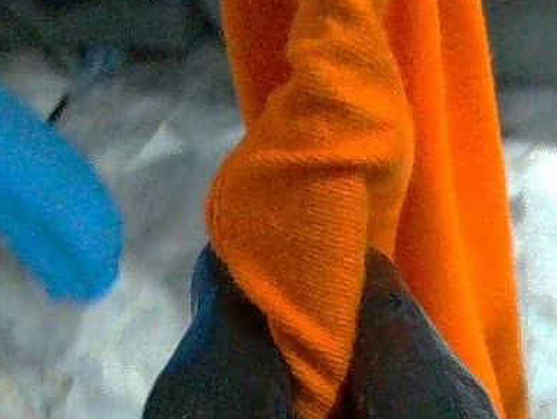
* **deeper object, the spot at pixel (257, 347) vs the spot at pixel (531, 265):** spot at pixel (531, 265)
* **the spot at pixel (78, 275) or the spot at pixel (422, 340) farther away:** spot at pixel (78, 275)
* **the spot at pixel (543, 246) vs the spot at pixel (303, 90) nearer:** spot at pixel (303, 90)
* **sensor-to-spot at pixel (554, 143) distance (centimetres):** 102.7
